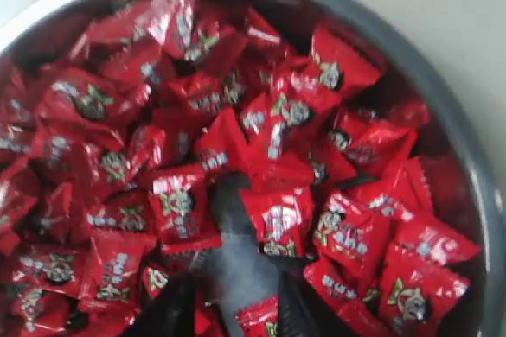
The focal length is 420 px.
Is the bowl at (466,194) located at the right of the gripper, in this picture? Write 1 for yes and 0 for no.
1
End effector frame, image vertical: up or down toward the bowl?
Up
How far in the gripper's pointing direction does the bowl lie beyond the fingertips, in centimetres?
3.2 centimetres
